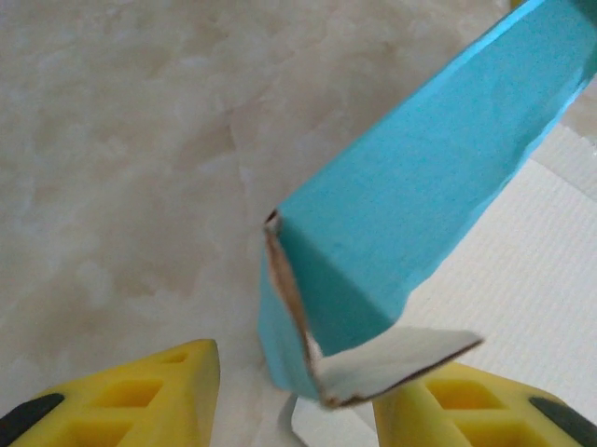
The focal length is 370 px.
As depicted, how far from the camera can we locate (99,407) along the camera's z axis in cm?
6.2

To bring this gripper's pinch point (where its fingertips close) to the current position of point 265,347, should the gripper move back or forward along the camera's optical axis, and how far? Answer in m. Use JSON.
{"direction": "forward", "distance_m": 0.066}

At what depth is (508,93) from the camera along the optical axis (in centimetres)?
7.7

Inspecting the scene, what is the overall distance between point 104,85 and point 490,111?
0.784 feet

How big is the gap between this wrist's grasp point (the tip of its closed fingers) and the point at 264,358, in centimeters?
8.4

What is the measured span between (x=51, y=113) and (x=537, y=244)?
29.9 cm

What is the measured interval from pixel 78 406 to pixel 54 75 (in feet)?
0.812

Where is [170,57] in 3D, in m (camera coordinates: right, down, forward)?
(-0.084, -0.116, 0.249)

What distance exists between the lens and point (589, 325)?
7.39 inches

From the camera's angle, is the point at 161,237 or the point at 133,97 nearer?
the point at 161,237

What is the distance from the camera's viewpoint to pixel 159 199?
20.4 cm

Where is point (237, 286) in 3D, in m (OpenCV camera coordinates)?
(-0.028, 0.030, 0.186)

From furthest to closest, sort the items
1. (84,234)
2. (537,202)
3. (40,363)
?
(537,202)
(84,234)
(40,363)

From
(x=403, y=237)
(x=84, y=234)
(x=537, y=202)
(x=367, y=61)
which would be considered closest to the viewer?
(x=403, y=237)

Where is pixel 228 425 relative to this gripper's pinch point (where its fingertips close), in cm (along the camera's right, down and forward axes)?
(-2.9, 5.3, 6.6)

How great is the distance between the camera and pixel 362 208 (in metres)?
0.061

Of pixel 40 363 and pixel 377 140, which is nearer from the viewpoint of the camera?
pixel 377 140

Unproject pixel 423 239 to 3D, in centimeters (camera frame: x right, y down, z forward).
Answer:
(2.2, 0.2, 6.1)

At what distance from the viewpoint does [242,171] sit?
214 mm

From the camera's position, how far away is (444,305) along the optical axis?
0.188 metres

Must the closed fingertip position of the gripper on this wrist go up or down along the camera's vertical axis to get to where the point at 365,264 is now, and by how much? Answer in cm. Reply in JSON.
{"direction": "up", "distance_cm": 2.8}

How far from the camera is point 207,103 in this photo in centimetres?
23.4

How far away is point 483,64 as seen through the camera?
0.079 metres

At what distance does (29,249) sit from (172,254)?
0.241 feet

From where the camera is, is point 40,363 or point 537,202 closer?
point 40,363

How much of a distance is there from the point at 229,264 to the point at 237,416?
0.071 metres

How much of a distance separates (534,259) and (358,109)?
13.7 cm
